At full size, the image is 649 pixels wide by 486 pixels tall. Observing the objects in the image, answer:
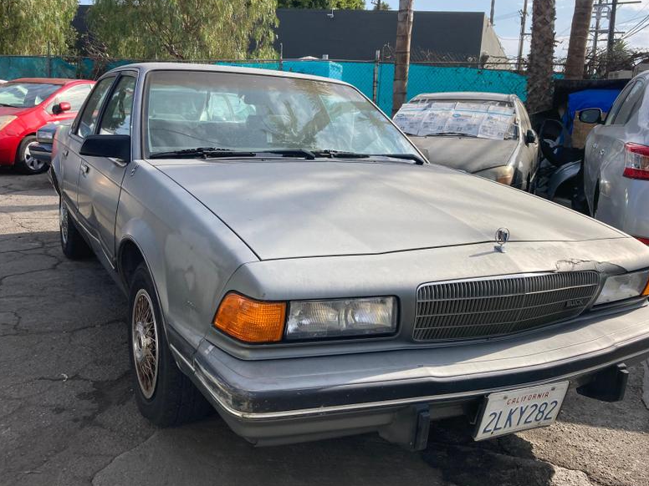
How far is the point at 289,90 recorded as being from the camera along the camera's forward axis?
366 cm

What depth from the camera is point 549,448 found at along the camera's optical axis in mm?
2757

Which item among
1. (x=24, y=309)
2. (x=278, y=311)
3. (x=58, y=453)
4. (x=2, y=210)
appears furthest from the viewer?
(x=2, y=210)

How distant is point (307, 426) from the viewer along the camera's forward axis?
1.90 meters

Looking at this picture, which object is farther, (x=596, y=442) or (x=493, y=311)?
(x=596, y=442)

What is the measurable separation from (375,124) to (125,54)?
652 inches

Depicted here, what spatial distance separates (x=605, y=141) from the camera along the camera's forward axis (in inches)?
202

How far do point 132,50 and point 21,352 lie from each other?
16.6 m

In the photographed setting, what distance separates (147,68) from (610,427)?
2.99m

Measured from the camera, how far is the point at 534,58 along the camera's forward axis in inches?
466

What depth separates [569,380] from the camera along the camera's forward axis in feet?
7.29

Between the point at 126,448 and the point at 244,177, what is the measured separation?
123 cm

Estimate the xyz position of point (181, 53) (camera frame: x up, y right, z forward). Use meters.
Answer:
(5.49, -4.14, 18.13)

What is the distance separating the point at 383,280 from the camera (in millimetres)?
2018

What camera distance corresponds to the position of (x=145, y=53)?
18043mm

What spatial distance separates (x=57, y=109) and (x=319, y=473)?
4.34m

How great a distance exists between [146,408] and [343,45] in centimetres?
2847

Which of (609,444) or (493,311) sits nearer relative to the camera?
(493,311)

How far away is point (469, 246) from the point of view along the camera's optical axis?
2278 mm

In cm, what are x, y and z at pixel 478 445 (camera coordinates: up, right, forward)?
(-89, 67, 275)

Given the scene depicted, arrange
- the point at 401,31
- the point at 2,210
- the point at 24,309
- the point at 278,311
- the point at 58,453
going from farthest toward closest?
the point at 401,31
the point at 2,210
the point at 24,309
the point at 58,453
the point at 278,311

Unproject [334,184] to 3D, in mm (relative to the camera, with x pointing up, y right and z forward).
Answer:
(260, 47, 2814)

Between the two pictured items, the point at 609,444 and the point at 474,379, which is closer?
the point at 474,379
